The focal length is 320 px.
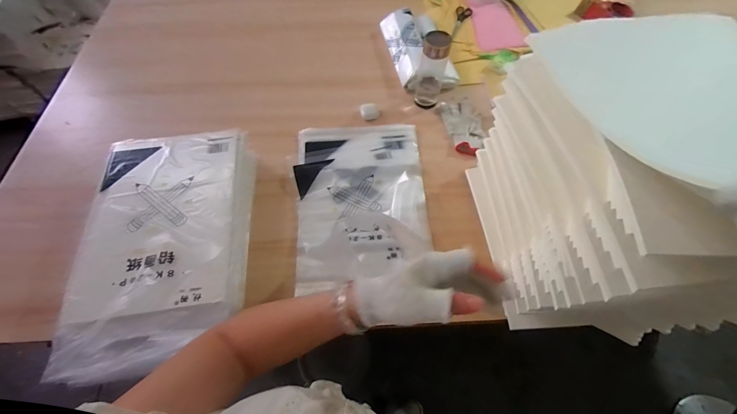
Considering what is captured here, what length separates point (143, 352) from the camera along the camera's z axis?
486 millimetres

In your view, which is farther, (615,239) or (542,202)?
(542,202)

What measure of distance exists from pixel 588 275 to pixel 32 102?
8.595 ft

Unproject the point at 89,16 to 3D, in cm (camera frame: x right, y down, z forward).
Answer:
(-155.4, -106.4, 176.4)

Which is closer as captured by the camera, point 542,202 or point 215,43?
point 542,202

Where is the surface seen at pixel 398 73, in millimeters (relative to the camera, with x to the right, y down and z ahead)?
(88, -389, 919)

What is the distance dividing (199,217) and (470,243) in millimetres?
557

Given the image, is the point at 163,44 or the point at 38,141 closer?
the point at 38,141

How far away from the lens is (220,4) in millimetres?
1087

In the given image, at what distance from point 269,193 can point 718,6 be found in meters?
1.557

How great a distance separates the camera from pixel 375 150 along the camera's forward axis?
807 millimetres

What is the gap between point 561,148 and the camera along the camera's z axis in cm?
41.7

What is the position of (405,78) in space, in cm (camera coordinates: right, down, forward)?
(10.3, -36.2, 89.0)

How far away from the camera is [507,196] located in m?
0.590

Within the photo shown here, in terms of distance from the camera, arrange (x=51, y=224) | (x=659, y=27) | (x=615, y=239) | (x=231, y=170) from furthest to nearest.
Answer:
(x=51, y=224) > (x=231, y=170) > (x=659, y=27) > (x=615, y=239)

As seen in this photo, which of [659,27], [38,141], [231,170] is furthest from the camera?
[38,141]

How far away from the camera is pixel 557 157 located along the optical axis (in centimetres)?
42.4

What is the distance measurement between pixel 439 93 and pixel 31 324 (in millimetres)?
1069

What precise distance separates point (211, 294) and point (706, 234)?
0.641 meters

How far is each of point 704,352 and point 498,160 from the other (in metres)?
1.298

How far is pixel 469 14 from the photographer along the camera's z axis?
1022mm

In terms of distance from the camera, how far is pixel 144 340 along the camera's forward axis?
497 millimetres

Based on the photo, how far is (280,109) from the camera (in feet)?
3.237
